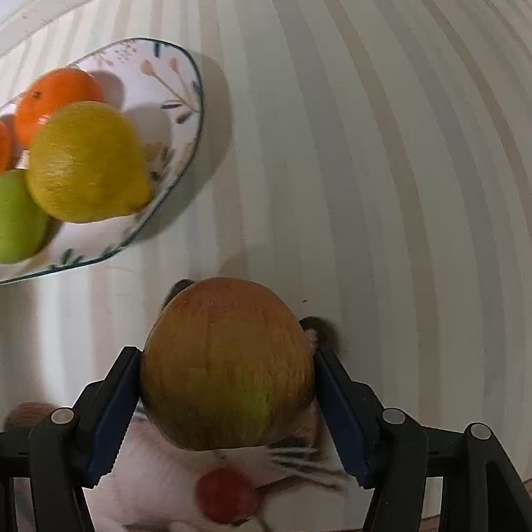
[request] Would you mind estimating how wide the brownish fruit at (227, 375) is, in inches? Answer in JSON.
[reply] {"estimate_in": 2.2}
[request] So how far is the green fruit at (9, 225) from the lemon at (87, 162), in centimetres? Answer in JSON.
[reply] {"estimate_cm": 6.9}
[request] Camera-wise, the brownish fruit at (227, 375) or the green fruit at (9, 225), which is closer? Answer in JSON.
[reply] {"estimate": "brownish fruit"}
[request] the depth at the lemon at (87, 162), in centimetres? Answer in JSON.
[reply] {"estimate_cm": 12.6}
